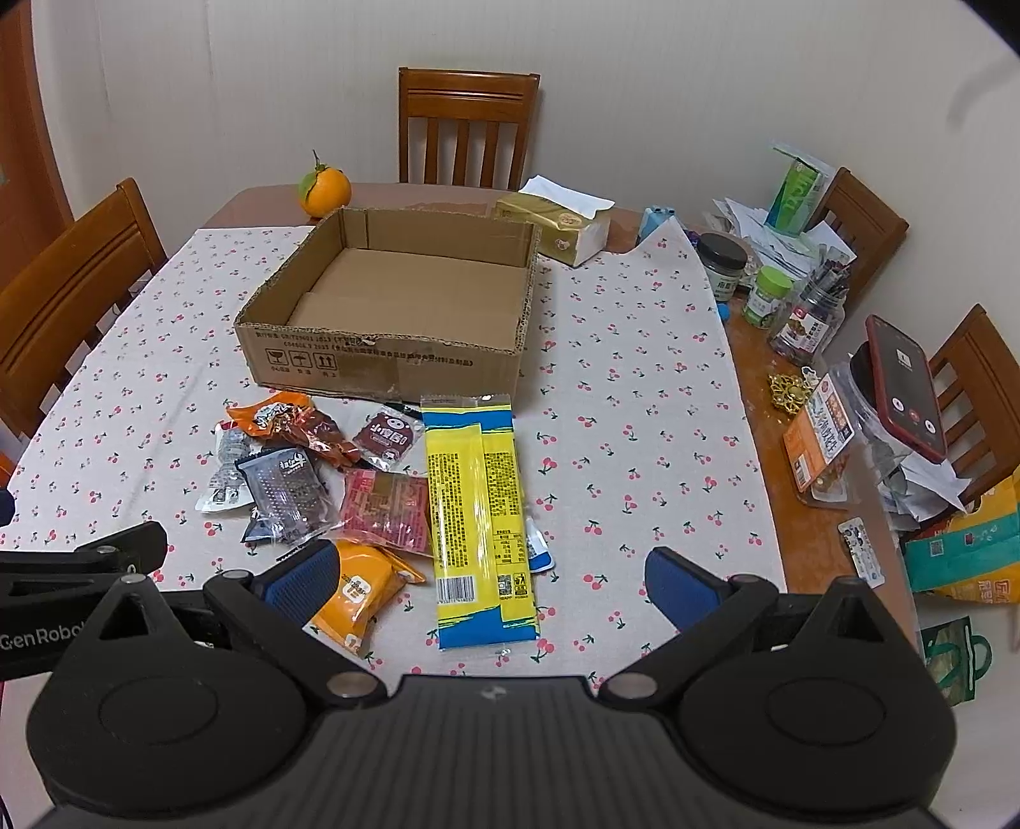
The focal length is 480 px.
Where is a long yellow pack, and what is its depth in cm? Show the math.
Location: (479, 551)
Opposite edges: (432, 523), (522, 515)
Span in pixels = √((522 − 432)² + (523 − 515)²) = 90 px
True span ≈ 6.3 cm
Distance from the camera = focal length × true span / span in pixels = 480 × 6.3 / 90 = 33.6 cm
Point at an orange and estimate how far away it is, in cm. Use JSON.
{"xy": [324, 191], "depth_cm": 59.7}
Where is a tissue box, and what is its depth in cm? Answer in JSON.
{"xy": [572, 237], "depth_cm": 55.6}
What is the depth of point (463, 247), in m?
0.55
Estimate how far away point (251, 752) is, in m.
0.04
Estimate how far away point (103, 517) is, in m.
0.31
